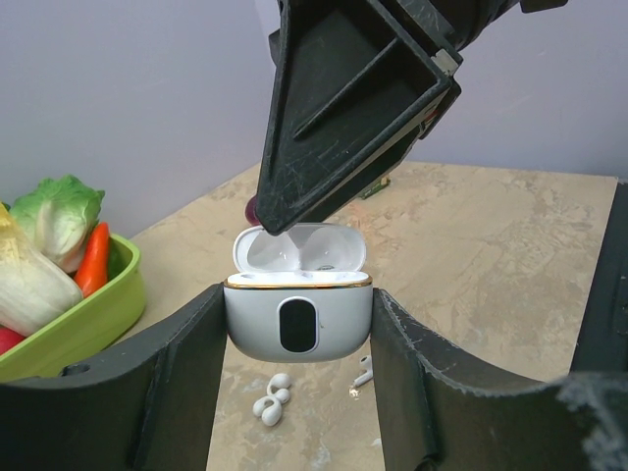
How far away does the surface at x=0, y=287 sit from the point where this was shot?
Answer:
379 mm
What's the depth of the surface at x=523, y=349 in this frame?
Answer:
344 mm
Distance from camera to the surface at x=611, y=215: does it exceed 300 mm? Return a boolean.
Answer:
true
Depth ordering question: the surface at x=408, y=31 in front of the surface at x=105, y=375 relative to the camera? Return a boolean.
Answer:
false
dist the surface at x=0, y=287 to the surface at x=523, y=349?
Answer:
509 mm
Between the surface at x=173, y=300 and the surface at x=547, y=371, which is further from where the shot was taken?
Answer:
the surface at x=173, y=300
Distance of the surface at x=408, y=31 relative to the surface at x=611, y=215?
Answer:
489 mm
